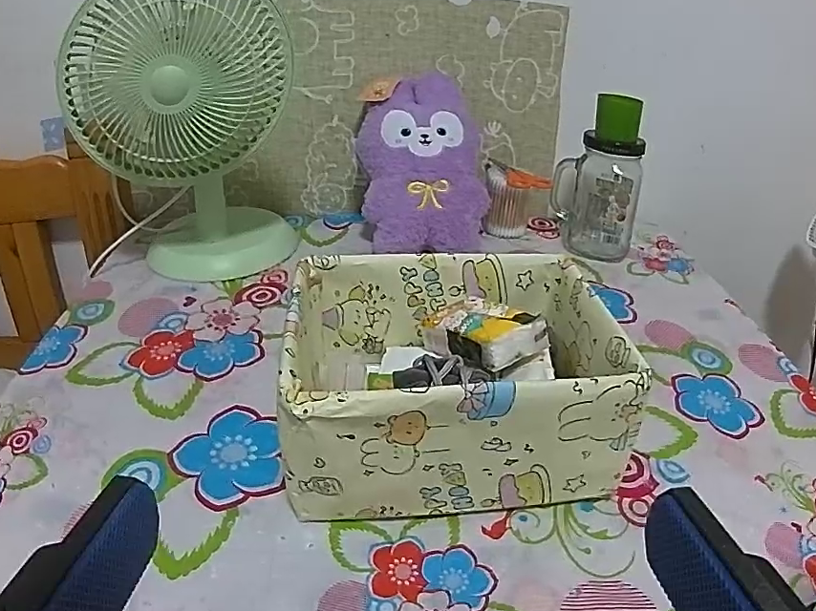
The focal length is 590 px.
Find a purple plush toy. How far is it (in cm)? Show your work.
Pixel: (417, 145)
Endpoints: (367, 170), (478, 158)
Apparent size = sqrt((478 - 367)**2 + (170 - 158)**2) = 112 px
Physical size ~ 12.4 cm
Distance from the camera = focal length * physical size / apparent size = 590 * 12.4 / 112 = 65.3 cm
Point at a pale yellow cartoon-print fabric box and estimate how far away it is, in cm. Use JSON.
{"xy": [501, 442], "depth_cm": 30.3}
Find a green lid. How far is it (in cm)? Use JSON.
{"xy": [618, 115], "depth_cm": 58.2}
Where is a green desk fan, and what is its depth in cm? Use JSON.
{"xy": [178, 54], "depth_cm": 43.8}
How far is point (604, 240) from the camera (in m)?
0.644
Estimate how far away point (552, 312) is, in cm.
42.7
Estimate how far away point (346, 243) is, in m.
0.678
